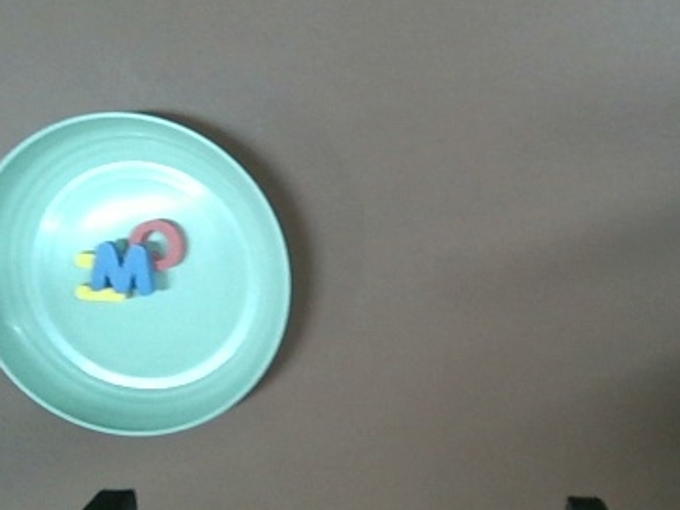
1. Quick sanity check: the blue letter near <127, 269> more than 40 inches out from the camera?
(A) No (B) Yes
(A)
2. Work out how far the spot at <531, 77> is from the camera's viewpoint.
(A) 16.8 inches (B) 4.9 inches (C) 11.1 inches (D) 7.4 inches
(A)
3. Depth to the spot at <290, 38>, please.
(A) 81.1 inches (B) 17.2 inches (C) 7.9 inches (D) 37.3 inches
(B)
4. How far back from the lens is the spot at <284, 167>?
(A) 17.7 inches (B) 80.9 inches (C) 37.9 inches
(A)
